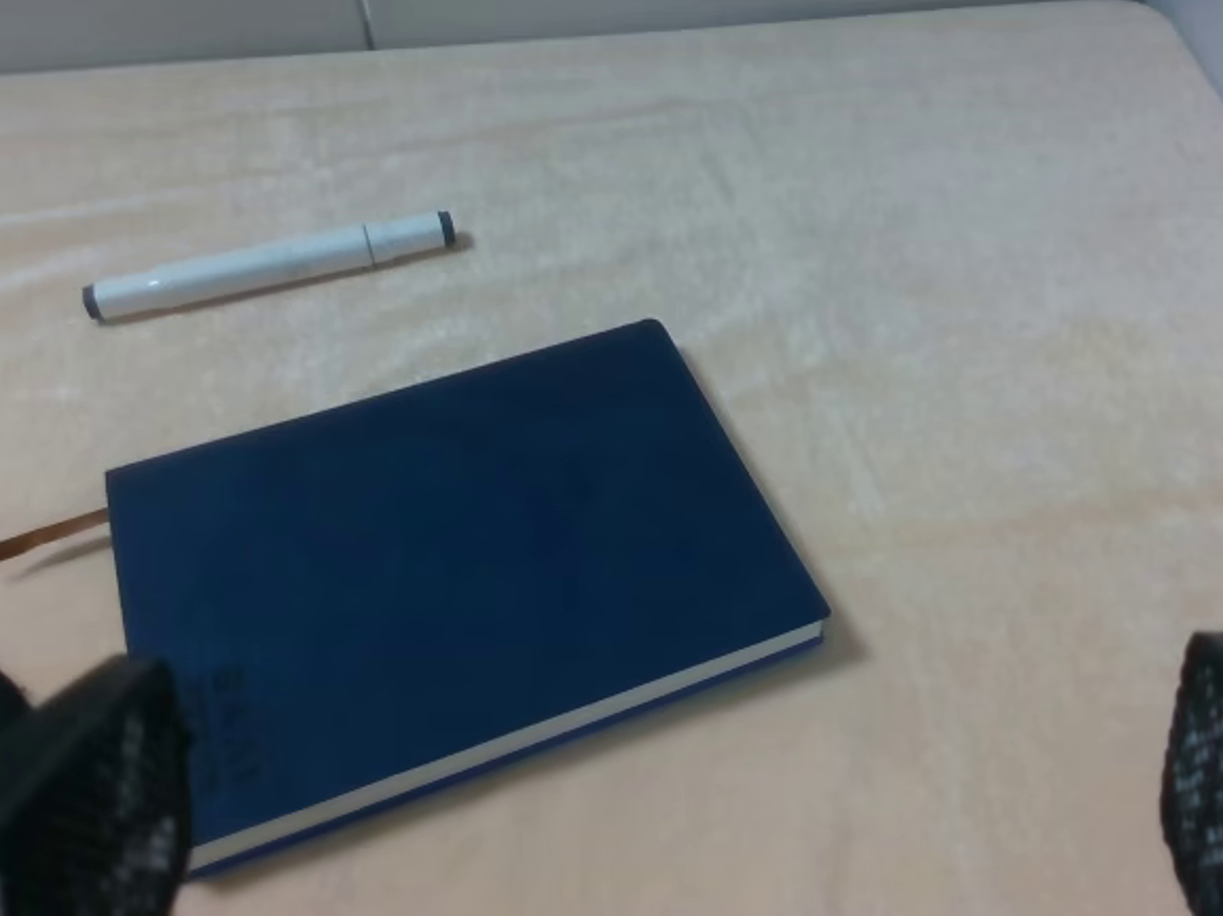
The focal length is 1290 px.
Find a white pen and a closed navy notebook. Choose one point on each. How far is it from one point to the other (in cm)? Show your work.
White pen: pixel (271, 265), depth ≈ 52.4 cm
Closed navy notebook: pixel (464, 559), depth ≈ 42.1 cm
Gap across the image ≈ 14.1 cm
Depth gap = 52.4 - 42.1 = 10.3 cm
Straight-line distance = sqrt(gap across the image^2 + depth gap^2) = sqrt(14.1^2 + 10.3^2) = 17.5 cm
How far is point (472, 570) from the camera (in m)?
0.419
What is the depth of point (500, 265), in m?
0.541
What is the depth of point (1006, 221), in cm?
55.4
